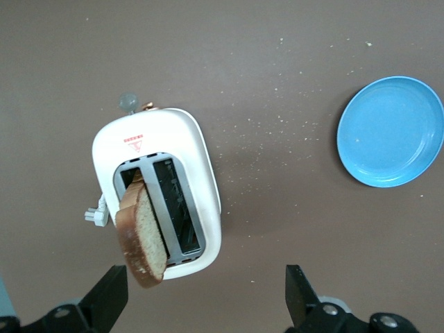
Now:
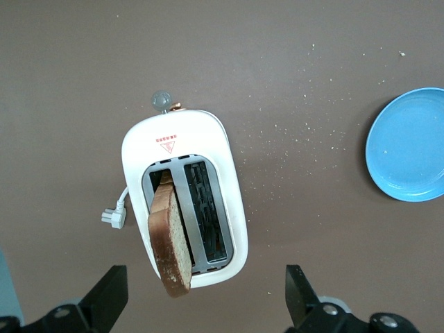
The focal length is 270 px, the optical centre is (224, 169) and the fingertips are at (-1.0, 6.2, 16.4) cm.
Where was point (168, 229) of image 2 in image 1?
[134, 224]
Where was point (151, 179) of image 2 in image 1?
[123, 177]
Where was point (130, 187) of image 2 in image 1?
[102, 186]
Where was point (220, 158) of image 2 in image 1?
[188, 155]
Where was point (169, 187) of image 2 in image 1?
[139, 185]
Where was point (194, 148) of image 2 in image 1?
[161, 147]
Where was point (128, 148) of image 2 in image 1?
[98, 149]
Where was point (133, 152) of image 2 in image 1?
[103, 152]
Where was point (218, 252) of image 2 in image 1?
[194, 244]
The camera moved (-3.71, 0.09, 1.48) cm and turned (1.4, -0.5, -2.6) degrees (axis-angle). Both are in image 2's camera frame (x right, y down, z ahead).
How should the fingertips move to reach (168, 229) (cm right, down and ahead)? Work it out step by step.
Match in image 1: (134, 224)
Lens distortion: small
Without the rotation = (134, 224) rotated by (-1.4, 0.5, 2.6) degrees = (134, 227)
Parallax in x = 134 - 168 = -34 px
Pixels from centre = 134 - 224 = -90 px
Depth = (focal length × move right - pixels from centre × move ahead) / parallax = (270 × (-3.71) - (-90) × 1.48) / (-34) = (-1001.7 - (-133.2)) / (-34) = -868.5 / (-34) = 25.5 cm
Right of the camera = (x - centre x) × depth / focal length = (168 - 224) × 25.5 / 270 = -5.3 cm
Down from the camera = (y - centre y) × depth / focal length = (229 - 169) × 25.5 / 270 = 5.7 cm
From the fingertips = (right, down, depth) - fingertips = (-5.3, 5.7, 25.5) - (-1.0, 6.2, 16.4) = (-4.3, -0.5, 9.1) cm
Would closing now pinch that exact spot? no
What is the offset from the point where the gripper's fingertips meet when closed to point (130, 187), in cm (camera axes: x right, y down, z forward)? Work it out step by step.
Match in image 1: (102, 186)
Lens distortion: small
Without the rotation = (102, 186) rotated by (-1.4, 0.5, 2.6) degrees = (104, 187)
Parallax in x = 104 - 130 = -26 px
Pixels from centre = 104 - 224 = -120 px
Depth = (focal length × move right - pixels from centre × move ahead) / parallax = (270 × (-3.71) - (-120) × 1.48) / (-26) = (-1001.7 - (-177.6)) / (-26) = -824.1 / (-26) = 31.7 cm
Right of the camera = (x - centre x) × depth / focal length = (130 - 224) × 31.7 / 270 = -11.0 cm
Down from the camera = (y - centre y) × depth / focal length = (187 - 169) × 31.7 / 270 = 2.1 cm
From the fingertips = (right, down, depth) - fingertips = (-11.0, 2.1, 31.7) - (-1.0, 6.2, 16.4) = (-10.0, -4.1, 15.3) cm
Would closing now pinch that exact spot? no
